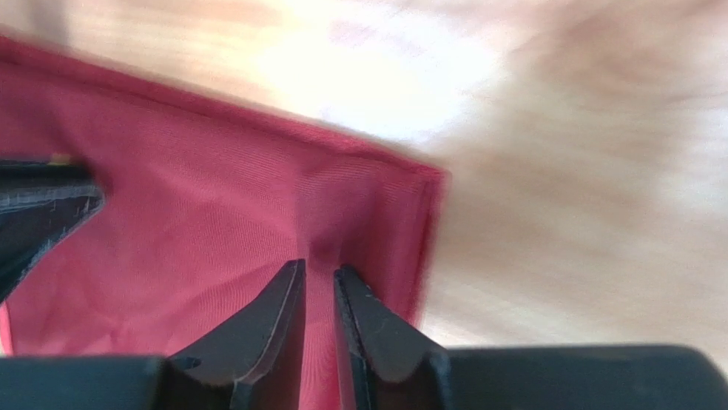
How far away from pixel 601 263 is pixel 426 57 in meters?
0.066

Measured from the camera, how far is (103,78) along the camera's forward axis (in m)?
0.164

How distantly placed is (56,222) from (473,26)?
0.524ft

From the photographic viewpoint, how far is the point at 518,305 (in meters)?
0.134

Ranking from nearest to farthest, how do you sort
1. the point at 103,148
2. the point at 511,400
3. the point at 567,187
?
the point at 511,400 < the point at 567,187 < the point at 103,148

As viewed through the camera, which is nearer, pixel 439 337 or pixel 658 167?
pixel 658 167

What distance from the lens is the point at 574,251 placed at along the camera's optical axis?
122mm

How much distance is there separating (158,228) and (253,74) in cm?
8.0

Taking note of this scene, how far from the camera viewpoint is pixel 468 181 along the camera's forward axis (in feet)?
0.414

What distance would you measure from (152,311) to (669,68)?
200mm

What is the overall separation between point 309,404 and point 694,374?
167mm

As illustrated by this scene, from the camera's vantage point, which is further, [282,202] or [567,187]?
[282,202]

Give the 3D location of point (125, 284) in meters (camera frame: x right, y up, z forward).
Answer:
(-0.107, -0.036, 0.204)

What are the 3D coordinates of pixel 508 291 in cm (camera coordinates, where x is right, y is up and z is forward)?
(3.9, -2.4, 13.4)

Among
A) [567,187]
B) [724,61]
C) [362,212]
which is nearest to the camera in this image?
[724,61]

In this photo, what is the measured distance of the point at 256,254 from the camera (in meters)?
0.165

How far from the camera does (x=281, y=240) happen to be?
6.22 inches

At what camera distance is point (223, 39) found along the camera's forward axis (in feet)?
0.455

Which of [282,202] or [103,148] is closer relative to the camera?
[282,202]

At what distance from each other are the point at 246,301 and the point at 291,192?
0.056 metres

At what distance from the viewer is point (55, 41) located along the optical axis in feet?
0.547

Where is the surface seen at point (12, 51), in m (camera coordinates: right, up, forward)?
(-0.139, 0.061, 0.178)

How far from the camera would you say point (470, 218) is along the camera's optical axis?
130 mm
